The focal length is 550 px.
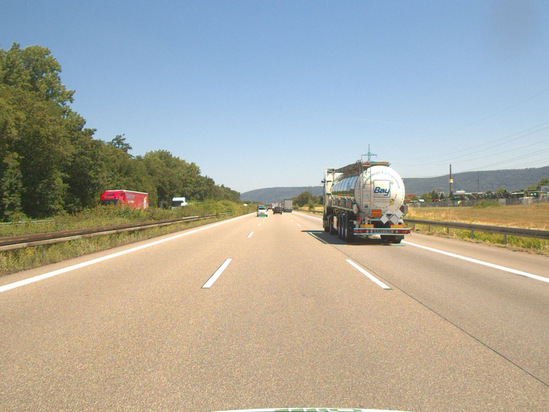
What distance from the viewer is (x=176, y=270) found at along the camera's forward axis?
13439mm

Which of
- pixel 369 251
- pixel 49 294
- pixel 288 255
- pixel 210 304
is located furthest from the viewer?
pixel 369 251

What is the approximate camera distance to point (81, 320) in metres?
7.54

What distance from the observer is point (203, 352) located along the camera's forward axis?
5.94m

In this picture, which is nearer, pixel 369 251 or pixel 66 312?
pixel 66 312

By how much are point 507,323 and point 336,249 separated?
42.0ft

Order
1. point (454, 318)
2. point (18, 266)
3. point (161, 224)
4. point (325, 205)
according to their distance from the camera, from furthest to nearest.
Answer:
point (325, 205) → point (161, 224) → point (18, 266) → point (454, 318)

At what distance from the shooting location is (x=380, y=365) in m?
5.48

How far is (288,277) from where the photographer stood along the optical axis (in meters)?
12.2

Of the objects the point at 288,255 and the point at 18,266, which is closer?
the point at 18,266

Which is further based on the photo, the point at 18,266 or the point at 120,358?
the point at 18,266

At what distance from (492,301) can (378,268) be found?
5065mm

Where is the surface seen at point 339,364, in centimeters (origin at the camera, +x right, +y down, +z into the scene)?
(65, 150, 549)

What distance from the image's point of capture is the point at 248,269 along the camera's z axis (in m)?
13.9

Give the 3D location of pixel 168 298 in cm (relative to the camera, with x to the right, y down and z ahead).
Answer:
(-178, 148, 938)

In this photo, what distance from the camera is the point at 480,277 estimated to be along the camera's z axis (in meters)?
12.4

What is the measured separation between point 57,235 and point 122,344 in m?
11.1

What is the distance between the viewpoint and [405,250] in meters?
20.1

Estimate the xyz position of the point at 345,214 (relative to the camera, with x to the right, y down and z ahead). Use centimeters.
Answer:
(373, 42, 2923)

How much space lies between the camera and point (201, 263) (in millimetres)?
15219

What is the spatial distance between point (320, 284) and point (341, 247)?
10.9 meters

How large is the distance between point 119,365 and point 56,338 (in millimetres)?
1446

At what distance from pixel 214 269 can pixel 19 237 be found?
208 inches
